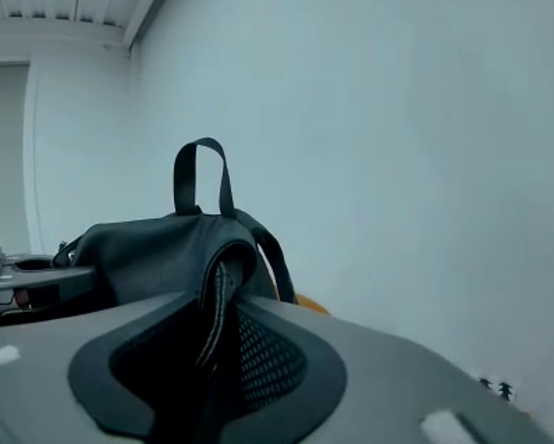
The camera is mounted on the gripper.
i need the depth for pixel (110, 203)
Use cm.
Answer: The camera is 162.7 cm from pixel (110, 203).
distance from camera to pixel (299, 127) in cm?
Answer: 69.5 cm, roughly.
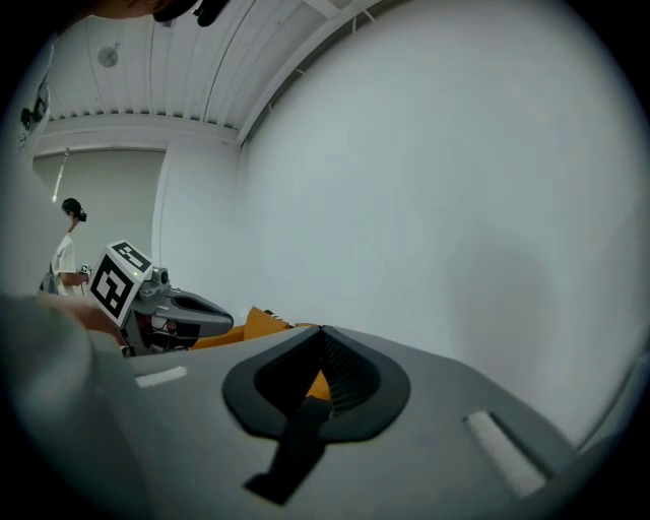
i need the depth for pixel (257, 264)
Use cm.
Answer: The camera is 142.6 cm from pixel (257, 264).
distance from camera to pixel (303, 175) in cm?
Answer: 91.2 cm, roughly.
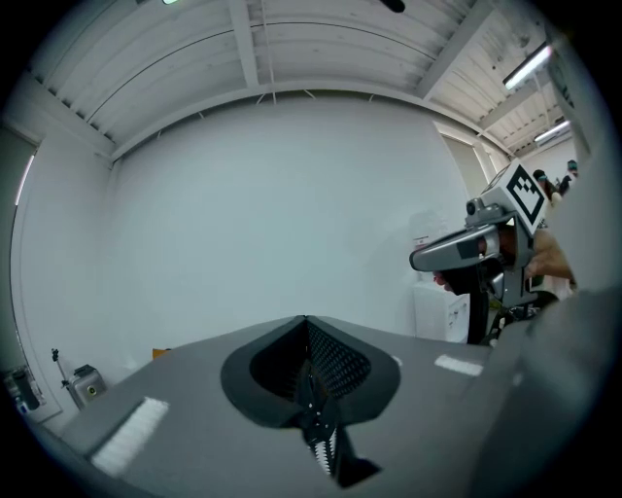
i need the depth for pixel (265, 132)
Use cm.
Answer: The camera is 107.4 cm from pixel (265, 132).
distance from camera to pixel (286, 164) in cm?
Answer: 105.3 cm, roughly.
